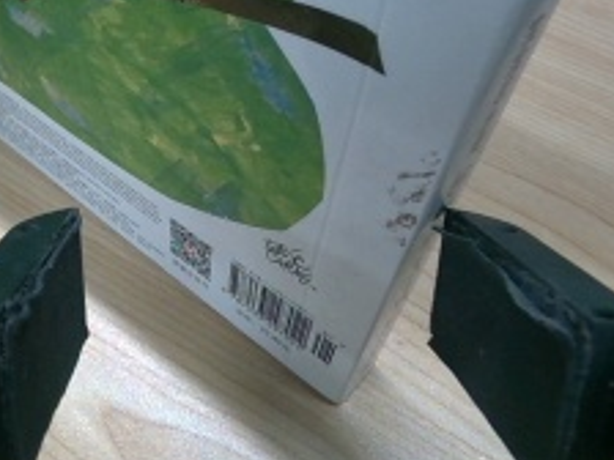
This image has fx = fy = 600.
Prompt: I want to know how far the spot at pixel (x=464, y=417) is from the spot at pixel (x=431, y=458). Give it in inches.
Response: around 0.5 in

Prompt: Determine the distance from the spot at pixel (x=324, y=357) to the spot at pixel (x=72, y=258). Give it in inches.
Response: around 2.9 in

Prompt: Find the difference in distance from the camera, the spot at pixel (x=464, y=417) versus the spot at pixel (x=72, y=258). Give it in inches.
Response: around 2.8 in

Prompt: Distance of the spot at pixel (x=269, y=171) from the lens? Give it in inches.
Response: around 3.9 in

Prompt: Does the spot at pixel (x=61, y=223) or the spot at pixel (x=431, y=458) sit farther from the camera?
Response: the spot at pixel (x=431, y=458)

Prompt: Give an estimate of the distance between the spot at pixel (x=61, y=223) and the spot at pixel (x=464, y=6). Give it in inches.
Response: around 2.3 in

